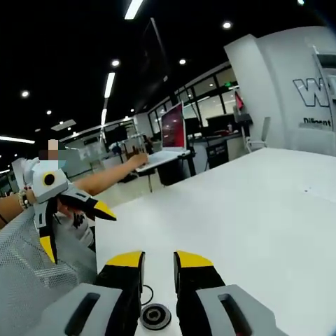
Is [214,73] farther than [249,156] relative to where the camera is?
Yes

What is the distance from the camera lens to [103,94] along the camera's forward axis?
10.085 ft

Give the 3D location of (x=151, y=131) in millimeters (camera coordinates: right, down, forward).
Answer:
(-476, -1089, 4264)

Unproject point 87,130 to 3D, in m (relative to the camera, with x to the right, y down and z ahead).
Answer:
(-2.399, -1.199, 3.915)

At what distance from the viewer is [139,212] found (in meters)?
0.453

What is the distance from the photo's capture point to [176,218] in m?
0.375

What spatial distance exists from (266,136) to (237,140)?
501 millimetres

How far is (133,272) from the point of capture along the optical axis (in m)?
0.065

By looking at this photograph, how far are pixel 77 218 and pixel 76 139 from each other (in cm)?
413.6

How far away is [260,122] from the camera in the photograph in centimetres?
175.1

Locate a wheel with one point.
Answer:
(156, 316)

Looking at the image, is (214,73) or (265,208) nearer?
(265,208)

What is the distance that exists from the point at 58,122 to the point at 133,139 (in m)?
2.313

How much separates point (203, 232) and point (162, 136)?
0.742 metres

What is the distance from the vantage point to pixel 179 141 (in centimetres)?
72.0

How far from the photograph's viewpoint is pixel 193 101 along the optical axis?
3560 mm

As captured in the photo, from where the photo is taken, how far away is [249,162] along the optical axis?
0.684 meters

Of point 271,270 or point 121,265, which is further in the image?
point 271,270
